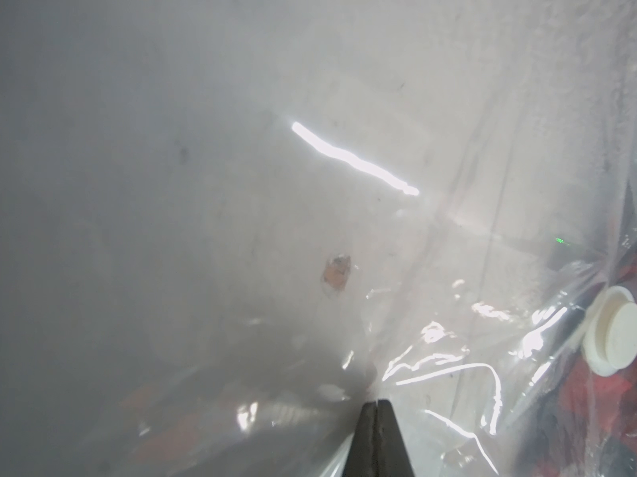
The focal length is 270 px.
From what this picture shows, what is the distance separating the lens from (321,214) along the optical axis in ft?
0.25

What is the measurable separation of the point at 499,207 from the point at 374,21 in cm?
8.4

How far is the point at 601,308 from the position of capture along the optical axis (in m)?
0.16

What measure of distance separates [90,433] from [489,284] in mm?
134

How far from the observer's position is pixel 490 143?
9.9cm

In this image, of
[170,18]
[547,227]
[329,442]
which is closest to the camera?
[170,18]

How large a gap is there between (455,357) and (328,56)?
0.12 meters

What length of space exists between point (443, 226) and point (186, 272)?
0.08 metres

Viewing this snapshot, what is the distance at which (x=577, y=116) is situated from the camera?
0.417 feet

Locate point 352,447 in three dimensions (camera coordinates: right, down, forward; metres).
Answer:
(0.009, 0.051, 0.068)

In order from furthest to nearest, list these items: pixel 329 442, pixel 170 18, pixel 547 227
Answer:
pixel 547 227 → pixel 329 442 → pixel 170 18

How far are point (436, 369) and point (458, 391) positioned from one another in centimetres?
2.2

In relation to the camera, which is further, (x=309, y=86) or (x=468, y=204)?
(x=468, y=204)

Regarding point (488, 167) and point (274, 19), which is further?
point (488, 167)

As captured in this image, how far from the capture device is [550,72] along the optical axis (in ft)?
0.36

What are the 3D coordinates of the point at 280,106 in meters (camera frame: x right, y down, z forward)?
(-0.009, -0.030, 0.066)

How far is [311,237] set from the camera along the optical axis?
7.6 centimetres

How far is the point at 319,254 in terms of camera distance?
78 mm

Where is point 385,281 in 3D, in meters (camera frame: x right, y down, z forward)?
(0.023, 0.014, 0.090)

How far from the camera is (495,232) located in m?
0.11

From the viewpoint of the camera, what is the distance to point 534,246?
0.12m

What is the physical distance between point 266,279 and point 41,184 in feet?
0.15

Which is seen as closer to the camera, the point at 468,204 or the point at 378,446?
the point at 378,446
